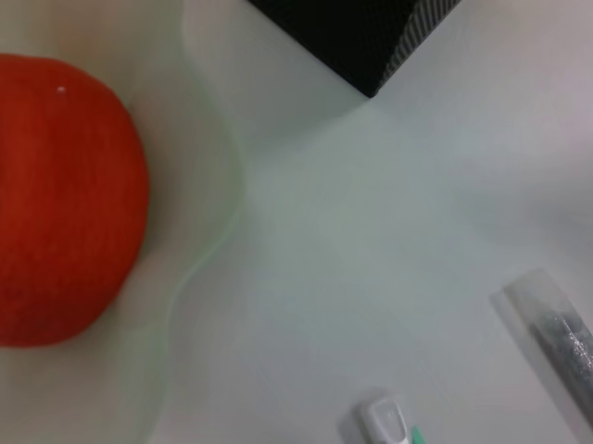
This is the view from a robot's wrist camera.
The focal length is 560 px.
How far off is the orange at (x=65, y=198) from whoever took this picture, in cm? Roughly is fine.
Approx. 14 cm

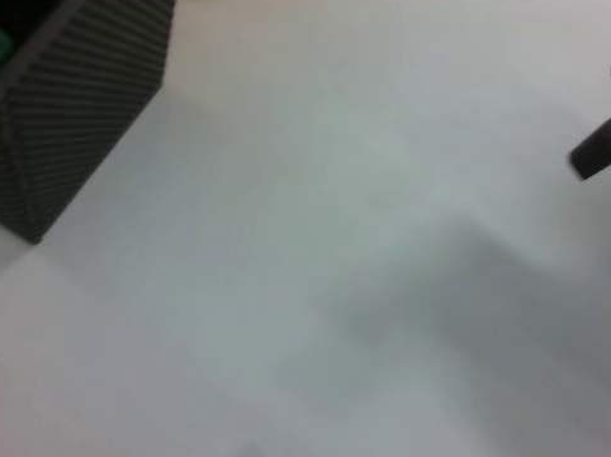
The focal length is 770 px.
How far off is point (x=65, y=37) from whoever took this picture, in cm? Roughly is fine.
Approx. 15 cm

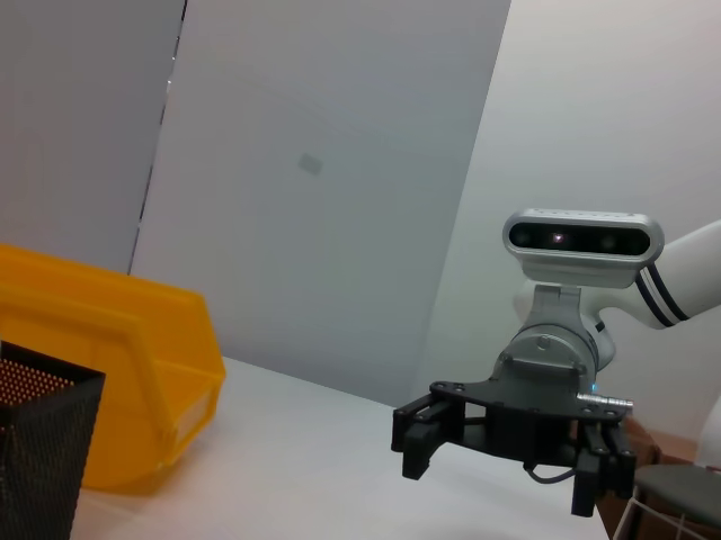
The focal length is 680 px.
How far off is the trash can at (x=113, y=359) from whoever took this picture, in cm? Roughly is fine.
Approx. 44 cm

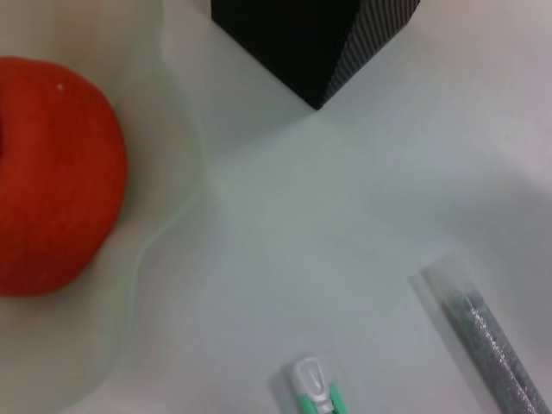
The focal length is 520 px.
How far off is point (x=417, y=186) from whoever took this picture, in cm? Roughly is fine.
Approx. 24 cm

